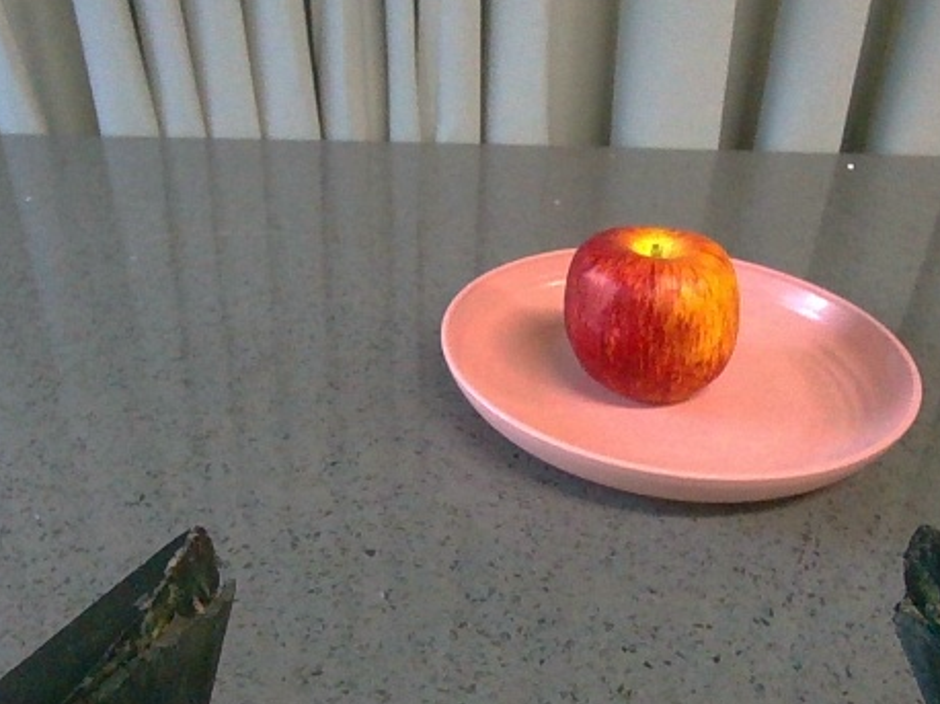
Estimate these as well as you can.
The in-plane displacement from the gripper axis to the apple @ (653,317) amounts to 5.9 centimeters right and 6.9 centimeters down.
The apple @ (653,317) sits 21.9 centimeters from the gripper's fingertips.
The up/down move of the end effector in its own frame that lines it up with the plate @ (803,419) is 11.5 centimeters down.
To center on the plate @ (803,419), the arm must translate right.
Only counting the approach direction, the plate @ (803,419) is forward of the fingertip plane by 19.9 centimeters.
